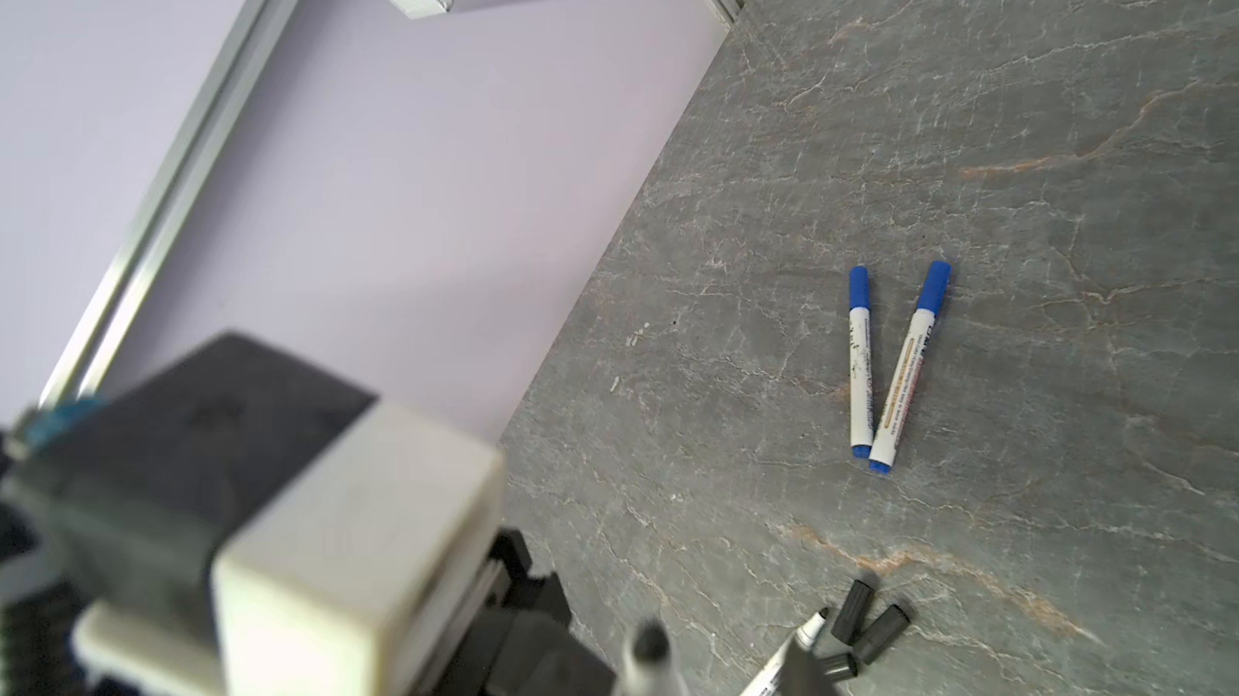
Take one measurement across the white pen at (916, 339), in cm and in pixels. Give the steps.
Actual size ~ 13.8 cm
Edge pixels: (877, 470), (941, 261)
Size in pixels = sqrt((941 - 877)**2 + (470 - 261)**2) = 219 px
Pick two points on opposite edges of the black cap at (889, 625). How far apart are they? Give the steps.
Actual size ~ 4.3 cm
Edge pixels: (857, 658), (910, 604)
Size in pixels = sqrt((910 - 857)**2 + (658 - 604)**2) = 76 px
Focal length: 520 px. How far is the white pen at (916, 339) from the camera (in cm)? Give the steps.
Distance = focal length * actual size / size in pixels = 520 * 13.8 / 219 = 32.8 cm
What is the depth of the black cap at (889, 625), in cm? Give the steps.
Distance = focal length * actual size / size in pixels = 520 * 4.3 / 76 = 29.4 cm
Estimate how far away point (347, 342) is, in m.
0.597
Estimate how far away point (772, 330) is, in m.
0.443
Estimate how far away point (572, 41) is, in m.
0.606
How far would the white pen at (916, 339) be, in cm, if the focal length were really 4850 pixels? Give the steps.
Distance = focal length * actual size / size in pixels = 4850 * 13.8 / 219 = 305.6 cm
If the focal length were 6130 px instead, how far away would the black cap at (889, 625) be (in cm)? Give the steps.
Distance = focal length * actual size / size in pixels = 6130 * 4.3 / 76 = 346.8 cm
